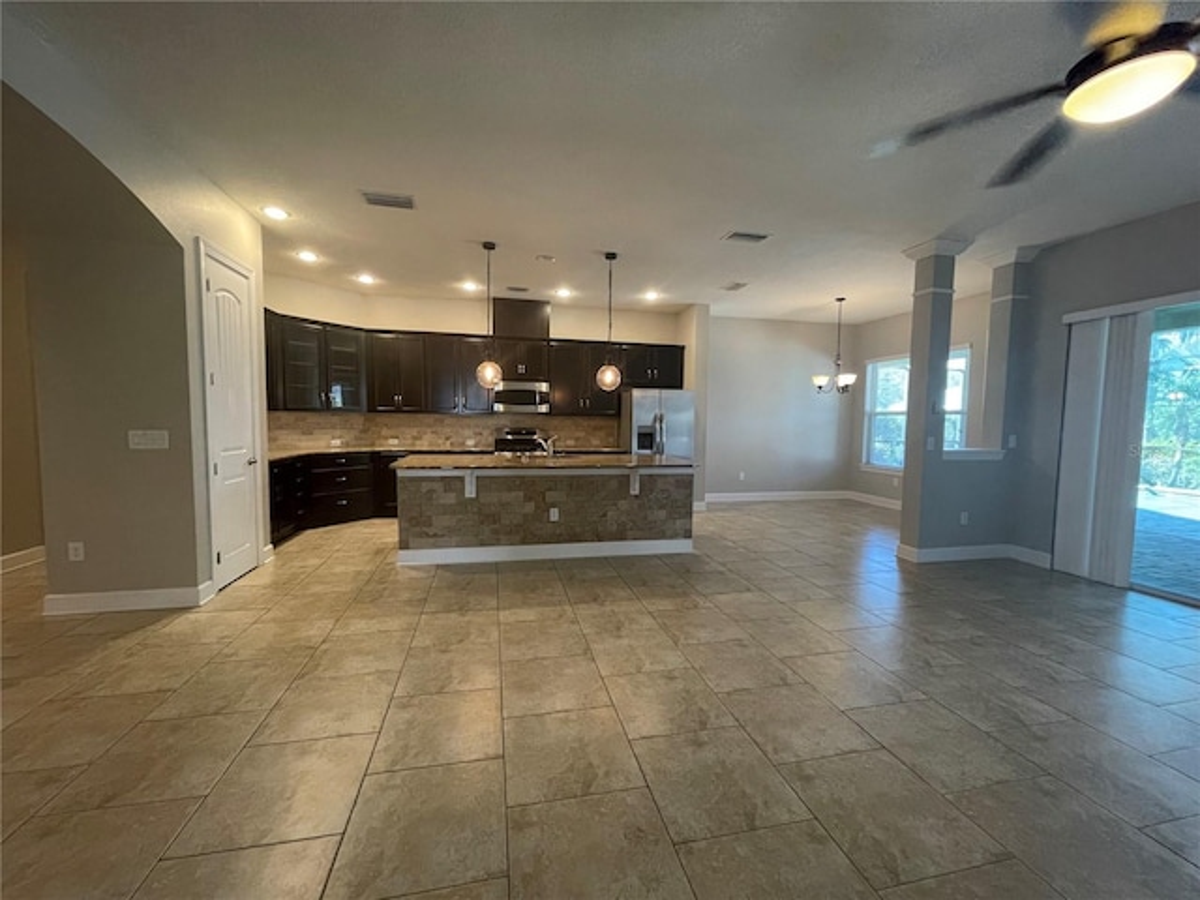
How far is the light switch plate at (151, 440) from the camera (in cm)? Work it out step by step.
Opposite edges: (127, 440), (169, 440)
Physical span ≈ 27.8 cm
Span in pixels = 169 - 127 = 42 px
Focal length ≈ 490 px
Depth = focal length * physical span / span in pixels = 490 * 27.8 / 42 = 324.3 cm
